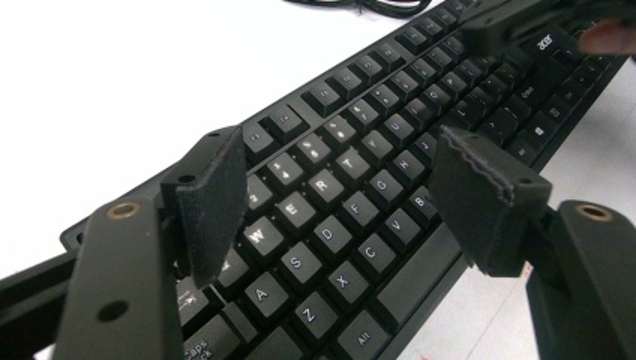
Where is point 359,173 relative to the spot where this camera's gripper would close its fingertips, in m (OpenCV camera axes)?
(0.015, 0.001, 0.052)

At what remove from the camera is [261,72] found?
20.9cm

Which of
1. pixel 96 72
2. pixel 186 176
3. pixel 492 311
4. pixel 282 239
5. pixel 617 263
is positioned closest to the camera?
pixel 617 263

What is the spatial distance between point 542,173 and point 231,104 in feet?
0.659

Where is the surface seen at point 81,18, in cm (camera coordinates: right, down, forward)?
(-15.1, -10.3, 20.6)

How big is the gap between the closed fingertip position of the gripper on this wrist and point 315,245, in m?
0.049

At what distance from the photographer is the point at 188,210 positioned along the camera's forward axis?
7.6cm

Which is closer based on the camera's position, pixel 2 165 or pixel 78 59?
pixel 2 165

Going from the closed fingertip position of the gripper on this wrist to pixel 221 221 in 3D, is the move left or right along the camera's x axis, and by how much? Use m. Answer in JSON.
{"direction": "left", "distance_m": 0.031}

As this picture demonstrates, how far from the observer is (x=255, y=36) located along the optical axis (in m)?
0.224

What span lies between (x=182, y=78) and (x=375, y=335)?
17.6cm

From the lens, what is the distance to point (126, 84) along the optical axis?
188 millimetres

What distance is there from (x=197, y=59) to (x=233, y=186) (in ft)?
0.466

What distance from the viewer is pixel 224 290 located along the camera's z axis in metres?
0.128

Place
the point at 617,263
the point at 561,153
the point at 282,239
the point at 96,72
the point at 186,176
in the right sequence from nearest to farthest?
the point at 617,263, the point at 186,176, the point at 282,239, the point at 96,72, the point at 561,153

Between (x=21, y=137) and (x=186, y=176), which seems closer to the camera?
(x=186, y=176)

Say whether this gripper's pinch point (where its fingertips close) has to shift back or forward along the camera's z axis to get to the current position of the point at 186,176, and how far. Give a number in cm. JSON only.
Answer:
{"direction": "back", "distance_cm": 2.8}

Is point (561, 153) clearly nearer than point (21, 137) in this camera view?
No

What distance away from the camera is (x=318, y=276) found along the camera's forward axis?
138 millimetres

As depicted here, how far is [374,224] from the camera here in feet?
0.503

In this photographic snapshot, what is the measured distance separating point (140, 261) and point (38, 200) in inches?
5.21

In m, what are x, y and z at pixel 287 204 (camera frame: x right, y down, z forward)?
(-0.014, 0.011, 0.147)

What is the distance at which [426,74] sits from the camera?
0.657 feet

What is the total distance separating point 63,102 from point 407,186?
7.46 inches

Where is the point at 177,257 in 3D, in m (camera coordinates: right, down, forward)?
(-0.034, 0.019, 0.079)

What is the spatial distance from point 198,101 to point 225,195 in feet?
0.391

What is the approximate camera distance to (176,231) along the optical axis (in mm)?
77
